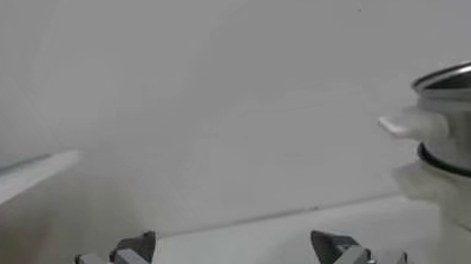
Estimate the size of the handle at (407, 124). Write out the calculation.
Actual size ≈ 5.9 cm
Opposite edges: (379, 124), (447, 124)
Size in the image = 447 − 379 = 68 px
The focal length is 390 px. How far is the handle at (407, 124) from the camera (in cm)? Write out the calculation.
Distance = focal length × actual size / size in the image = 390 × 5.9 / 68 = 33.8 cm
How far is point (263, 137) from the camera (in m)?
0.70
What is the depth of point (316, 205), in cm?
70.9
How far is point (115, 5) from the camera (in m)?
0.69
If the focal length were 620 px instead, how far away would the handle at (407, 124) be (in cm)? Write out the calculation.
Distance = focal length × actual size / size in the image = 620 × 5.9 / 68 = 53.8 cm
